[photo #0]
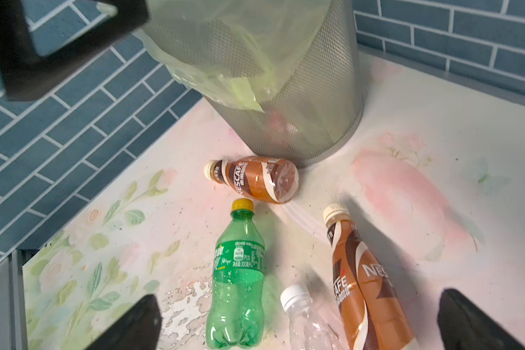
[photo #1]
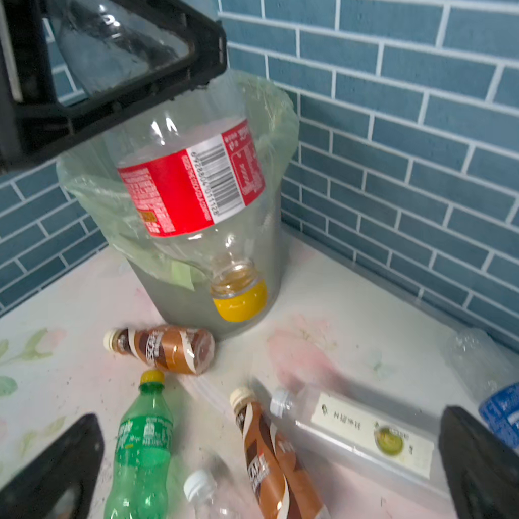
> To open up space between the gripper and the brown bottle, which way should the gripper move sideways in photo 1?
Right
